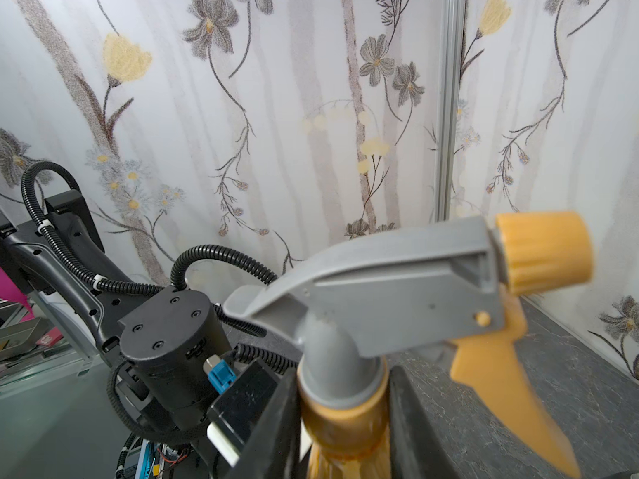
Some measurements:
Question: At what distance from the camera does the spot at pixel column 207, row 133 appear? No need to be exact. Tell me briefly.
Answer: Roughly 627mm from the viewpoint.

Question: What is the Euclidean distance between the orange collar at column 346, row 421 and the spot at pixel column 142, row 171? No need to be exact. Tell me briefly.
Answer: Just about 697mm.

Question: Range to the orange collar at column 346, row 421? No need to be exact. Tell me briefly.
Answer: Maybe 82mm.

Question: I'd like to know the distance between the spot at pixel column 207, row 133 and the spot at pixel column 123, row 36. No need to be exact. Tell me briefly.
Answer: Best guess: 197mm.

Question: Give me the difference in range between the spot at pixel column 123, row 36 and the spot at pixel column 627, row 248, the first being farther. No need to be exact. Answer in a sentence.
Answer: The spot at pixel column 123, row 36 sits 81mm further back.

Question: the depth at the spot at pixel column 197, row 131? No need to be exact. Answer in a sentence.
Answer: Its depth is about 620mm.

